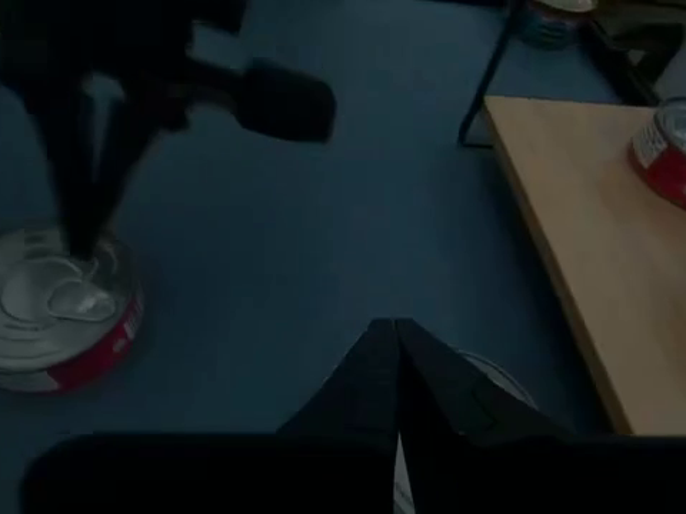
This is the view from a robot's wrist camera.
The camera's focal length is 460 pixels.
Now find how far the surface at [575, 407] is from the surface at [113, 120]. 27.5 centimetres
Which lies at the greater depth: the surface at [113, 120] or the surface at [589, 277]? The surface at [589, 277]
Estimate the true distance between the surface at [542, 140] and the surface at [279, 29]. 26.8 centimetres
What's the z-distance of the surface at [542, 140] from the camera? 32.9 centimetres
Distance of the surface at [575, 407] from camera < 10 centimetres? No
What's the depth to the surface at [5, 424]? 21.2 centimetres
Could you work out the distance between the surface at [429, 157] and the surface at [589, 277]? 15.7 centimetres
